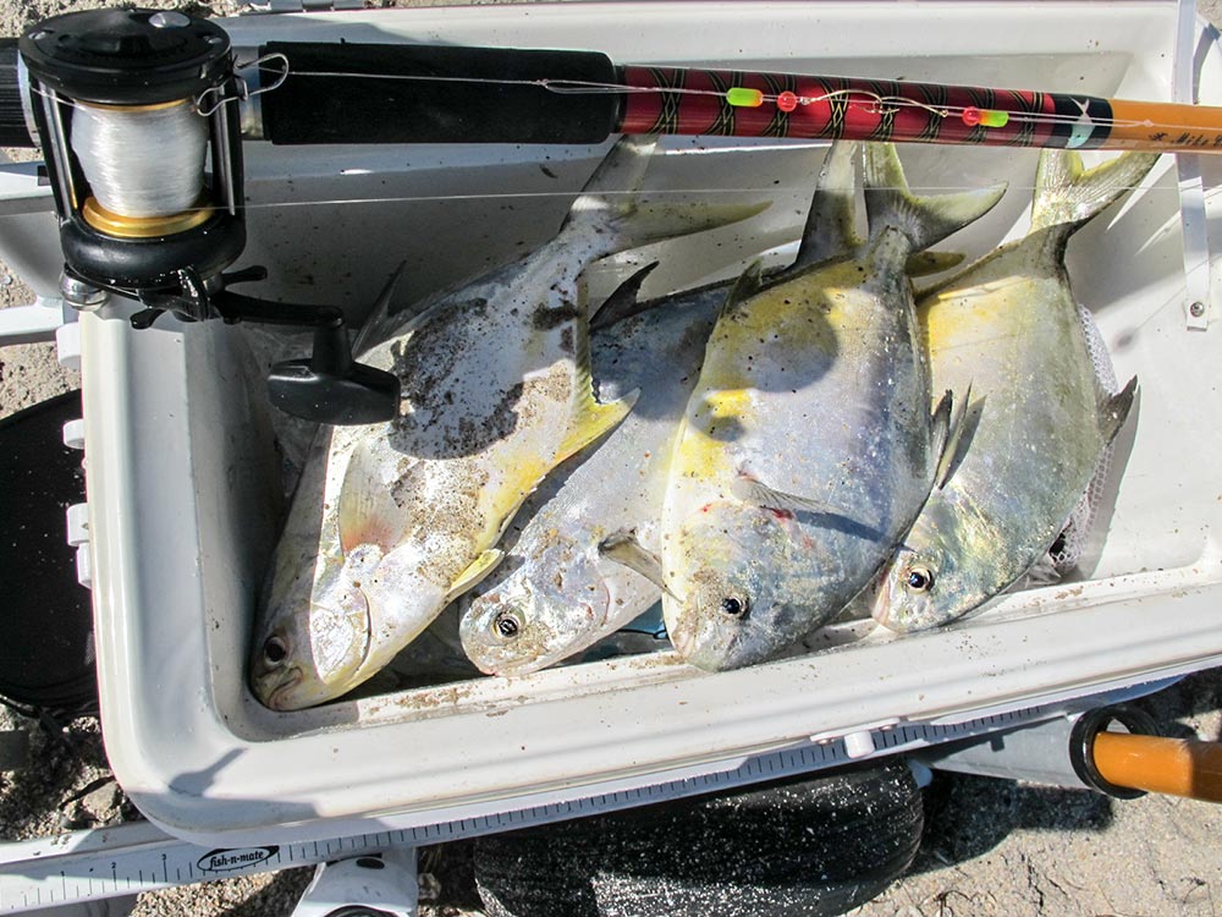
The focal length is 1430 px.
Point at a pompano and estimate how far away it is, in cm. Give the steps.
Location: (446, 451)
Opposite edges: (265, 701), (647, 143)
Span in the image = √((647 - 265)² + (701 - 143)²) = 676 px
Real span ≈ 32.1 cm
Depth = focal length · real span / span in the image = 1430 · 32.1 / 676 = 67.9 cm
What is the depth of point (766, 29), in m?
0.71
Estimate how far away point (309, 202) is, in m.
0.70
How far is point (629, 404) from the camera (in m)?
0.71
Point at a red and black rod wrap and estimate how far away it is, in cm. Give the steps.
Location: (854, 110)
Opposite edges: (627, 99), (1107, 121)
Span in the image = √((1107 - 627)² + (121 - 99)²) = 481 px
Real span ≈ 21.9 cm
Depth = focal length · real span / span in the image = 1430 · 21.9 / 481 = 65.1 cm
